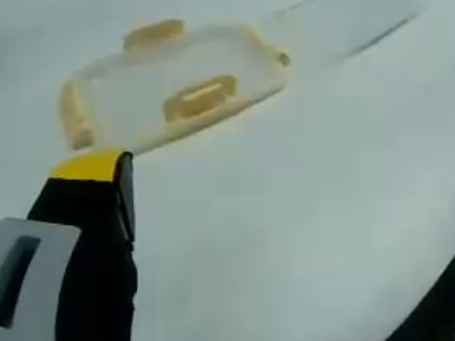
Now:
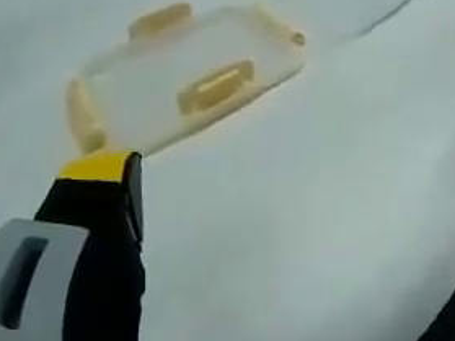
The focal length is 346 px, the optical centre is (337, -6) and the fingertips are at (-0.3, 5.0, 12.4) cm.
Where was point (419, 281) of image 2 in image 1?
[397, 287]
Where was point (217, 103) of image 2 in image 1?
[201, 113]
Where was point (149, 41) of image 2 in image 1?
[142, 52]
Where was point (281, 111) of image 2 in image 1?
[261, 124]
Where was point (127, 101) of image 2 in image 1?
[117, 106]
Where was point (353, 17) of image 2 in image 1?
[341, 40]
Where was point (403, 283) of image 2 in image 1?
[382, 289]
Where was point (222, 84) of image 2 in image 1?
[205, 95]
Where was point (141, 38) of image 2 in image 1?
[134, 48]
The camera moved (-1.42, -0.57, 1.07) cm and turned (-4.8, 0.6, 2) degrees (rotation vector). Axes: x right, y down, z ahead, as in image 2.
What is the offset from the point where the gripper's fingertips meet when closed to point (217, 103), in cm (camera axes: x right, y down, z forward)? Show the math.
In image 1: (201, 113)
Lens distortion: too large to triangulate
Depth: about 21.8 cm
Right of the camera: about -8.1 cm
Down from the camera: about 7.4 cm
From the fingertips = (right, down, depth) - fingertips = (-8.1, 7.4, 21.8) - (-0.3, 5.0, 12.4) = (-7.8, 2.4, 9.4) cm
If I closed now, would that point be between the fingertips? no
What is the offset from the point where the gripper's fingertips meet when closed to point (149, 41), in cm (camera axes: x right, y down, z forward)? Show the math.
In image 1: (142, 52)
Lens distortion: too large to triangulate
Depth: about 27.2 cm
Right of the camera: about -16.6 cm
Down from the camera: about 4.2 cm
From the fingertips = (right, down, depth) - fingertips = (-16.6, 4.2, 27.2) - (-0.3, 5.0, 12.4) = (-16.3, -0.8, 14.8) cm
If I closed now, would that point be between the fingertips? no
